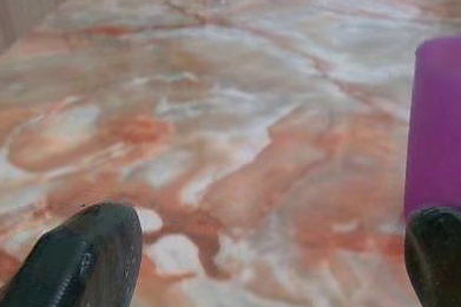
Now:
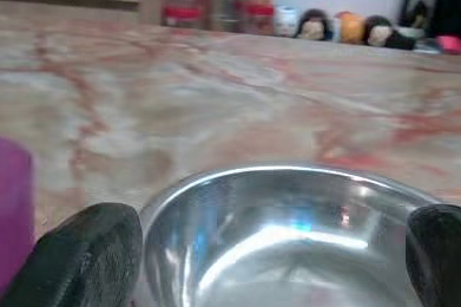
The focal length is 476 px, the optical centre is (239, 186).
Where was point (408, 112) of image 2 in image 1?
out of view
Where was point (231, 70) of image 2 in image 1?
[365, 8]
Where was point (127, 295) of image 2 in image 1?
on the gripper
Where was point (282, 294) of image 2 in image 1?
out of view
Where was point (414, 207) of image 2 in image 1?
out of view
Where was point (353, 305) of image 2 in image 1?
out of view
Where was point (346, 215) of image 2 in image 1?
out of view
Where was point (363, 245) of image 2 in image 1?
out of view
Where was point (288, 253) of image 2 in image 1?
out of view
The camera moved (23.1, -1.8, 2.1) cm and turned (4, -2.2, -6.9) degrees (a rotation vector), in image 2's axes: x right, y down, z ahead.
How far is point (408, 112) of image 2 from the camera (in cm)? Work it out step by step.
Match in image 1: out of view, so can't triangulate
Depth by eye ≈ 53.7 cm
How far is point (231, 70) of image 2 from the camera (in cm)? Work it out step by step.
Match in image 1: (365, 8)
Lens distortion: small
Corrected for the turn = (365, 8) rotated by (-4, 2.2, 6.9) degrees = (400, 60)
Disparity in x = 400 − 231 = 169 px
Pixels from centre = 400 − 239 = 161 px
Depth = (focal length × move right − pixels from centre × move ahead) / disparity = (476 × 23.1 − 161 × 2.1) / 169 = (10995.6 − 338.1) / 169 = 10657.5 / 169 = 63.1 cm
